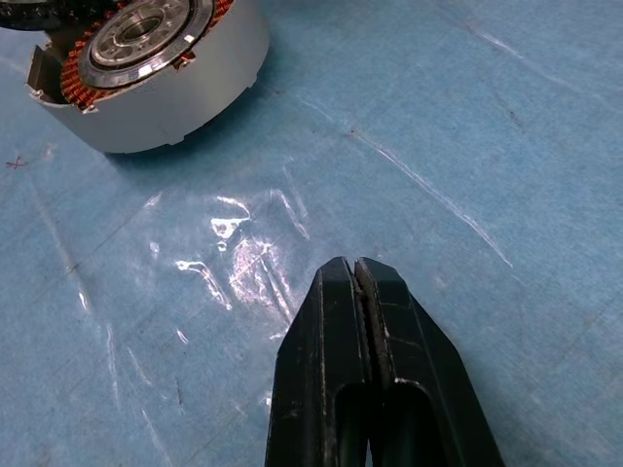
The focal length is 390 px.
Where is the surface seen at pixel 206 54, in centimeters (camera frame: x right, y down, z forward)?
(-3.3, -5.9, 12.5)

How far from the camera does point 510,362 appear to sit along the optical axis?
0.097 metres

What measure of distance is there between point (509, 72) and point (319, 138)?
0.069 meters

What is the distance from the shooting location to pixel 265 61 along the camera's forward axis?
16.4 centimetres

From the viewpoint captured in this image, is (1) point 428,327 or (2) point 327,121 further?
(2) point 327,121

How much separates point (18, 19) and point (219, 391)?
0.511 feet

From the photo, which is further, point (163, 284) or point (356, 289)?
point (163, 284)

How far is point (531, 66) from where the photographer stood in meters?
0.131

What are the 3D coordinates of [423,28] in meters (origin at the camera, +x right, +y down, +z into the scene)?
(0.045, -0.081, 0.149)

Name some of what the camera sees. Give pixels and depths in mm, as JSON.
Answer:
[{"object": "housing", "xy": [157, 68], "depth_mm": 131}]

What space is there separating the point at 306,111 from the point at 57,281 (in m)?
0.116

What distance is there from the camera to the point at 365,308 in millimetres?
78

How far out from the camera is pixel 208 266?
132mm

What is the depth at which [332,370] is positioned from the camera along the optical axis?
0.061 meters

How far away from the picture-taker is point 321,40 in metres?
0.160

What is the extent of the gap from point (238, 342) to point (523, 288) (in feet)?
0.273

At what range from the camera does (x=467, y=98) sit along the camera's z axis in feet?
0.429

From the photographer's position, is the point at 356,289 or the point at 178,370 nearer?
the point at 356,289
